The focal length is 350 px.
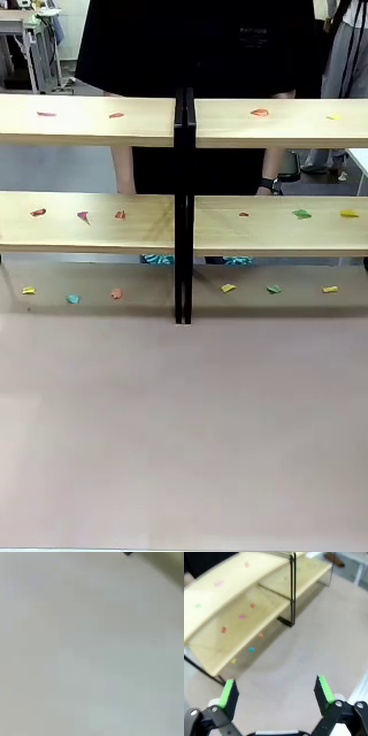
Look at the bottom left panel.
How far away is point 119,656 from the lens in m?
0.524

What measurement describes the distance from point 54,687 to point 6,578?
0.738 ft

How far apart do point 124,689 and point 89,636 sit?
0.331 feet

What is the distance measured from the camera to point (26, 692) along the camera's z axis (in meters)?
0.527

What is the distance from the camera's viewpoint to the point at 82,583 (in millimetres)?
579

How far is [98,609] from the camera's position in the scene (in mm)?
558

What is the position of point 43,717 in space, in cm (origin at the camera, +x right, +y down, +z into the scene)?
(-7.5, 10.9, 50.9)

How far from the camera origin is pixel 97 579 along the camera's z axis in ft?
1.897

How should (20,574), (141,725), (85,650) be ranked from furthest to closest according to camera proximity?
1. (20,574)
2. (85,650)
3. (141,725)

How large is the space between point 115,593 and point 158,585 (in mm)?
72

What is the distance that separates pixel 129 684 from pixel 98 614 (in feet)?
0.413

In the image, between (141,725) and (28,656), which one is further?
(28,656)

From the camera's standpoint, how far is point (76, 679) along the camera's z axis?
1.711 ft

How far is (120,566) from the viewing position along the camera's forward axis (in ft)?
1.905

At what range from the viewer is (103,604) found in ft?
1.836

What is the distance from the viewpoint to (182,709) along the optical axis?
0.482m

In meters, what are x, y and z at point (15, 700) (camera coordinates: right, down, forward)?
(-0.120, 0.085, 0.525)

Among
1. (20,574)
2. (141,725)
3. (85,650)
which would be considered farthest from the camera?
(20,574)

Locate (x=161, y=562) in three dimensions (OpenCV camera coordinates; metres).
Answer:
(0.116, -0.140, 0.572)

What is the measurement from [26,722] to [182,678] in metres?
0.245

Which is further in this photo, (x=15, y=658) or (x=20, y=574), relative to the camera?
(x=20, y=574)

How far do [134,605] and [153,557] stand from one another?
0.099m
